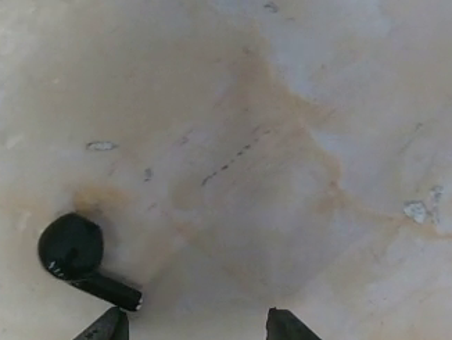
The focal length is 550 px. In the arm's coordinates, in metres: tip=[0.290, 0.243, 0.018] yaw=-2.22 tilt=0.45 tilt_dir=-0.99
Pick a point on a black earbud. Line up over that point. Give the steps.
Black earbud: at (71, 242)
Spot straight below the gripper: (198, 307)
Offset right in the image ~ -0.032 m
Offset up in the image ~ 0.026 m
Image right, in the arm's axes = (cos(yaw), sin(yaw)) = (cos(-2.22), sin(-2.22)) = (-0.605, -0.797)
Image up, in the arm's axes = (-sin(yaw), cos(yaw)) = (0.797, -0.605)
Move = offset right * image right + offset up * image up = -0.032 * (-0.605, -0.797) + 0.026 * (0.797, -0.605) = (0.040, 0.010) m
Target = tip + move = (0.290, 0.243) + (0.040, 0.010) = (0.330, 0.253) m
Length of the move = sqrt(0.040**2 + 0.010**2) = 0.041 m
Lined up before the move (within 0.02 m)? 0.041 >= 0.02, so no
